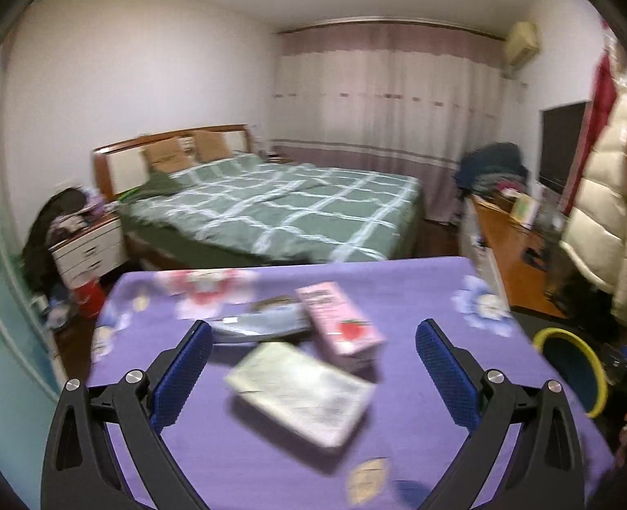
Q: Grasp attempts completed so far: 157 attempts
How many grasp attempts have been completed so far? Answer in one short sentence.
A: So far, 157 grasp attempts have been completed.
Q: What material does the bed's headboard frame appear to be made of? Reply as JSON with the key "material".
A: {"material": "wood"}
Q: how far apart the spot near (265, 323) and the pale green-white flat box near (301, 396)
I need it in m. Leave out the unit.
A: 0.096
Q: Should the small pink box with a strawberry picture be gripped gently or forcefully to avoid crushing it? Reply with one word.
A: Gently
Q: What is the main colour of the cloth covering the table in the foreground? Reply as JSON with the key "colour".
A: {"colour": "purple"}
